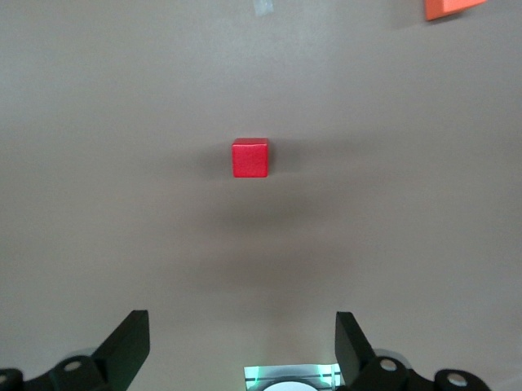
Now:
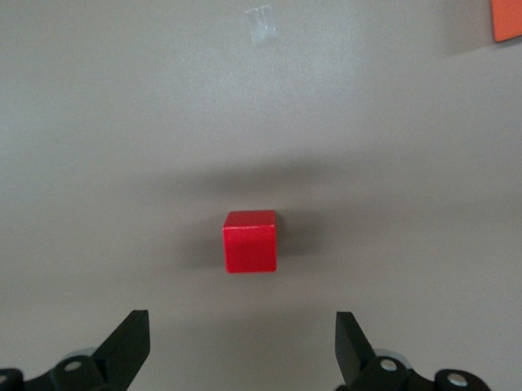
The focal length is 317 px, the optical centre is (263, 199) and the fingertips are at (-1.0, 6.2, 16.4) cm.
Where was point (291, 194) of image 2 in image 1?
[281, 127]
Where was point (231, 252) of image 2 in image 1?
[237, 162]
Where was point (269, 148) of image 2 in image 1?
[266, 93]
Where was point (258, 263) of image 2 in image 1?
[257, 171]
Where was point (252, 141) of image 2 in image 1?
[254, 87]
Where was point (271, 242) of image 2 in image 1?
[265, 156]
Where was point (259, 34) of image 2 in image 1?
[261, 9]
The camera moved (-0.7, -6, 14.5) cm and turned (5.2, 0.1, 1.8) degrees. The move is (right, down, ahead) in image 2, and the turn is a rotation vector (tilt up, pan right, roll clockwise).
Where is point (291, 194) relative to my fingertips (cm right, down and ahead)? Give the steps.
Same point in image 1: (281, 127)
Lens distortion: small
Corrected for the turn = (281, 127) rotated by (-5.2, -0.1, -1.8) degrees = (278, 156)
Parallax in y = 156 − 194 = -38 px
Pixels from centre = 156 − 199 = -43 px
Depth = (focal length × move down − pixels from centre × move ahead) / parallax = (317 × (-6) − (-43) × 14.5) / (-38) = (-1902 − (-623.5)) / (-38) = -1278.5 / (-38) = 33.6 cm
Right of the camera = (x − centre x) × depth / focal length = (291 − 263) × 33.6 / 317 = 3.0 cm
Down from the camera = (y − centre y) × depth / focal length = (194 − 199) × 33.6 / 317 = -0.5 cm
From the fingertips = (right, down, depth) − fingertips = (3.0, -0.5, 33.6) − (-1.0, 6.2, 16.4) = (4.0, -6.7, 17.2) cm
If I closed now, would that point be between the fingertips? no
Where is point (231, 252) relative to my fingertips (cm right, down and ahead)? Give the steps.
Same point in image 1: (237, 162)
Lens distortion: small
Corrected for the turn = (237, 162) rotated by (-5.2, -0.1, -1.8) degrees = (236, 192)
Parallax in y = 192 − 252 = -60 px
Pixels from centre = 192 − 199 = -7 px
Depth = (focal length × move down − pixels from centre × move ahead) / parallax = (317 × (-6) − (-7) × 14.5) / (-60) = (-1902 − (-101.5)) / (-60) = -1800.5 / (-60) = 30.0 cm
Right of the camera = (x − centre x) × depth / focal length = (231 − 263) × 30.0 / 317 = -3.0 cm
Down from the camera = (y − centre y) × depth / focal length = (252 − 199) × 30.0 / 317 = 5.0 cm
From the fingertips = (right, down, depth) − fingertips = (-3.0, 5.0, 30.0) − (-1.0, 6.2, 16.4) = (-2.0, -1.2, 13.6) cm
If I closed now, would that point be between the fingertips? no
